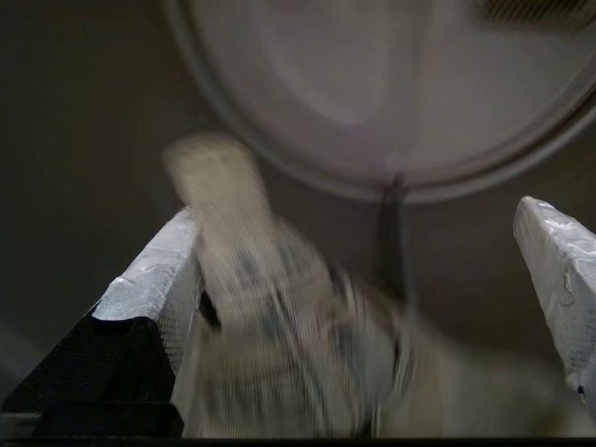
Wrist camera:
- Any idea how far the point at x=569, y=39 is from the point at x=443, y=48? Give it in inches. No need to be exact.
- Best guess: 7 in.
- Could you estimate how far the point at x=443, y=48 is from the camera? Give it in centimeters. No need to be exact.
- 55 cm from the camera.
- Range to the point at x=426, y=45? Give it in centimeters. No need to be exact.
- Estimated at 55 cm.
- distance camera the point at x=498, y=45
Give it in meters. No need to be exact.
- Roughly 0.53 m from the viewpoint.
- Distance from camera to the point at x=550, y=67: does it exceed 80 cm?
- No.
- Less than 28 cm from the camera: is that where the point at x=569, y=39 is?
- No.
